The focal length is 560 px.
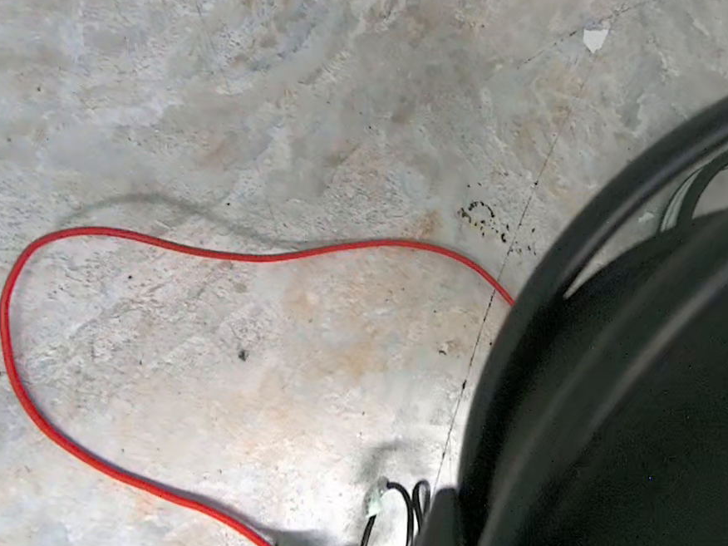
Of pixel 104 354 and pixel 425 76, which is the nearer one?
pixel 104 354

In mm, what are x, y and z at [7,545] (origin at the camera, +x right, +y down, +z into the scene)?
(-142, 102, 280)

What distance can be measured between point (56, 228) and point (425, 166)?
179 mm

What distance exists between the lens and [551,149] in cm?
31.8

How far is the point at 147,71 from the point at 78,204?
69 millimetres

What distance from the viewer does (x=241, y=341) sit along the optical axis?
11.58 inches

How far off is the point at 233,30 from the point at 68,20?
77mm

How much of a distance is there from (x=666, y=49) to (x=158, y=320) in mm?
339

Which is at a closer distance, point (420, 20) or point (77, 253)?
point (77, 253)

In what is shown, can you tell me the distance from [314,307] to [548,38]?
0.21 m

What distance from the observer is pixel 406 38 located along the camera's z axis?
12.45 inches

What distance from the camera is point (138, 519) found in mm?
285

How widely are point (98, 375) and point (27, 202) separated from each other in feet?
0.27

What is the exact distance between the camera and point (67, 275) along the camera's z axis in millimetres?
291

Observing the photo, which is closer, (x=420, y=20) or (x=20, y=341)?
(x=20, y=341)

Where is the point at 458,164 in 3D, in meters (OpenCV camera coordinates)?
(0.055, -0.058, 0.312)

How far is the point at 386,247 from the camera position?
0.30m

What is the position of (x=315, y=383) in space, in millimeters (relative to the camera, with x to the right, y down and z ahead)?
(-20, 49, 295)

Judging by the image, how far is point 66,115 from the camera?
0.30 meters

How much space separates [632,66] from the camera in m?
0.33

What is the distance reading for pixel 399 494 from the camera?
293 mm
